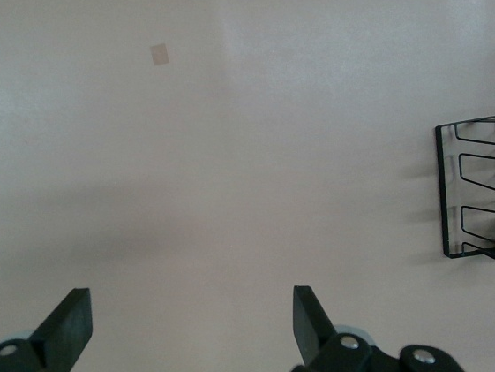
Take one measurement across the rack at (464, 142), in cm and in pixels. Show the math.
True size: about 23.0 cm
Edge pixels: (465, 120), (465, 256)
Size in the image = 256 - 120 = 136 px
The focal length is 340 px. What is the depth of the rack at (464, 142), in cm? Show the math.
Depth = focal length * true size / size in the image = 340 * 23.0 / 136 = 57.5 cm
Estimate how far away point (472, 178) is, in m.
0.561
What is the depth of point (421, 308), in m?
0.589
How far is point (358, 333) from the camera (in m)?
0.593
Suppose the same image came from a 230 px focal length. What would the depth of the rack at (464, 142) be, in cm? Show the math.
Depth = focal length * true size / size in the image = 230 * 23.0 / 136 = 38.9 cm
